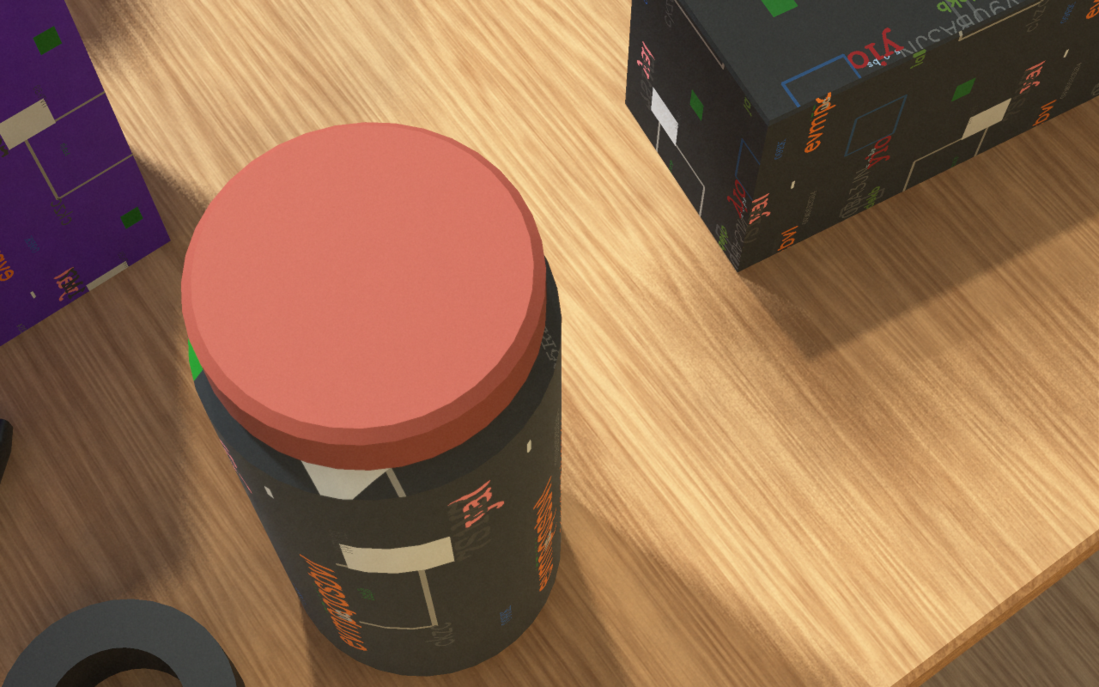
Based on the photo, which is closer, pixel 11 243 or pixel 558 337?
pixel 558 337

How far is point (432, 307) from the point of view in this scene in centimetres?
26.3

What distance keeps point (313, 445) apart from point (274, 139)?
8.19 inches

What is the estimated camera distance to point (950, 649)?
0.387m

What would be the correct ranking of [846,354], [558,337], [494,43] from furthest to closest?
[494,43], [846,354], [558,337]

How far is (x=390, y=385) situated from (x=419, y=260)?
2.3 cm

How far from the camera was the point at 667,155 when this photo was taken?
0.438m

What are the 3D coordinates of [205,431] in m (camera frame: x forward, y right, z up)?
(0.411, -0.087, -0.022)

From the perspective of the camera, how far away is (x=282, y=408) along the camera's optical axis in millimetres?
255

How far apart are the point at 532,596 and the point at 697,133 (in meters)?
0.125

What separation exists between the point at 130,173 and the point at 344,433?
0.172m

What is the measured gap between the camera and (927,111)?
0.402 m

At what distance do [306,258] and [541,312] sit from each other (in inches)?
1.56

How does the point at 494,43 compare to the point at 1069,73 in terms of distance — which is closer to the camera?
the point at 1069,73

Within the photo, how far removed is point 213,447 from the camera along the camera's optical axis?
40.9 centimetres

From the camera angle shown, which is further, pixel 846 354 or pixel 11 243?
pixel 846 354

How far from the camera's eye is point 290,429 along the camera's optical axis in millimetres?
255

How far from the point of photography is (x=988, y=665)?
126.8 centimetres

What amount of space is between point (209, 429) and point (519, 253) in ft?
0.555

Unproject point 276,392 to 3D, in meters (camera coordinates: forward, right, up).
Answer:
(0.256, -0.043, -0.008)

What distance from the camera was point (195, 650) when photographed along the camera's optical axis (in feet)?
1.204

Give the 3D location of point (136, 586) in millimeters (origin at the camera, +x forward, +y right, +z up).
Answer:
(393, -100, -59)

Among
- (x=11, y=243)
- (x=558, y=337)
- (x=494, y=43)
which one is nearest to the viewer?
(x=558, y=337)
